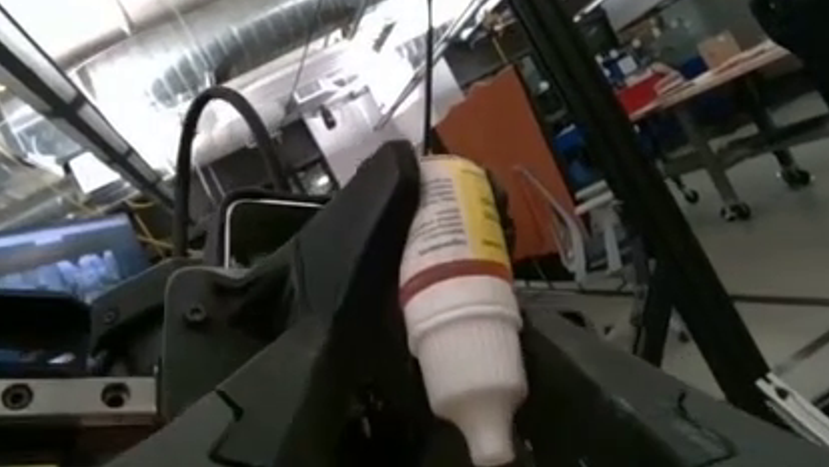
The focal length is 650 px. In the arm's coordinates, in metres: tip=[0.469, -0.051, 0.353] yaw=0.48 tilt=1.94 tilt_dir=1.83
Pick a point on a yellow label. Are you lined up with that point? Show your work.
Yellow label: pixel (485, 223)
Spot straight below the gripper: (421, 326)
Error right in the picture ≈ 0.016 m
Error up in the picture ≈ -0.010 m (as if seen from straight overhead; perspective puts the point's pixel above the landing spot)
Picture right, in the arm's axes = (cos(yaw), sin(yaw)) = (cos(0.48), sin(0.48)) = (0.887, 0.462)
Picture up, in the arm's axes = (-sin(yaw), cos(yaw)) = (-0.462, 0.887)
Move = error right × picture right + error up × picture up = 0.016 × (0.887, 0.462) + (-0.010) × (-0.462, 0.887) = (0.019, -0.001) m
Target = tip + move = (0.469, -0.051) + (0.019, -0.001) = (0.488, -0.052) m
Distance to move = √(0.019² + (-0.001)²) = 0.019 m
Lined up (within 0.02 m)? 0.019 < 0.02, so yes
